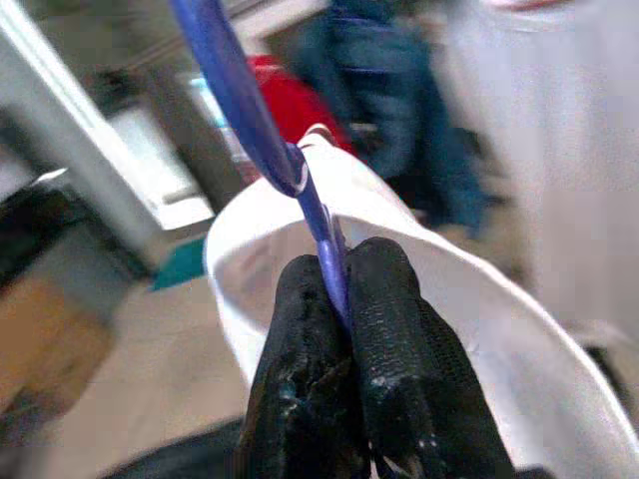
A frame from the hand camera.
From the lens, the surface at (543, 56) is about 54.7 cm away.
The surface at (286, 322) lies at roughly 6.7 cm from the camera.
Ranking the surface at (407, 322) and the surface at (615, 60) by depth, the farther comes out as the surface at (615, 60).
Of the surface at (497, 121) and the surface at (376, 419), the more distant from the viewpoint is the surface at (497, 121).
The surface at (410, 332) is at a depth of 6.0 cm.
From the surface at (543, 56) to the surface at (286, 322) it is 62.7 cm.
